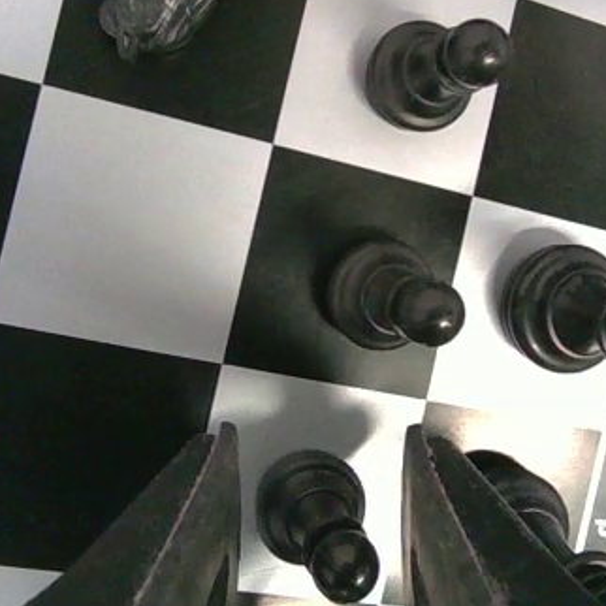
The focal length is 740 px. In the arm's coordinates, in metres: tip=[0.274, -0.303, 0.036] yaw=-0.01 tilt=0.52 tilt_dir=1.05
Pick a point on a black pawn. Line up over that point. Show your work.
Black pawn: pixel (426, 68)
Going straight down, the gripper lands at: (309, 455)
Offset right in the picture ≈ 0.013 m
Offset up in the picture ≈ 0.052 m
Picture right, in the arm's axes = (cos(yaw), sin(yaw)) = (cos(-0.01), sin(-0.01)) = (1.000, -0.010)
Picture up, in the arm's axes = (-sin(yaw), cos(yaw)) = (0.010, 1.000)
Move = offset right × picture right + offset up × picture up = 0.013 × (1.000, -0.010) + 0.052 × (0.010, 1.000) = (0.014, 0.052) m
New position = tip + move = (0.274, -0.303) + (0.014, 0.052) = (0.288, -0.251) m
Length of the move = √(0.014² + 0.052²) = 0.054 m
Lined up before moving (within 0.02 m)? 0.054 ≥ 0.02, so no
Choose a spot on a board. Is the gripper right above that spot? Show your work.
Board: pixel (21, 256)
Going straight down, the gripper lands at: (309, 455)
Offset right in the picture ≈ -0.038 m
Offset up in the picture ≈ 0.028 m
Picture right, in the arm's axes = (cos(yaw), sin(yaw)) = (cos(-0.01), sin(-0.01)) = (1.000, -0.010)
Picture up, in the arm's axes = (-sin(yaw), cos(yaw)) = (0.010, 1.000)
Move = offset right × picture right + offset up × picture up = -0.038 × (1.000, -0.010) + 0.028 × (0.010, 1.000) = (-0.038, 0.028) m
New position = tip + move = (0.274, -0.303) + (-0.038, 0.028) = (0.236, -0.275) m
Length of the move = √((-0.038)² + 0.028²) = 0.047 m
Lined up (within 0.02 m)? 0.047 ≥ 0.02, so no
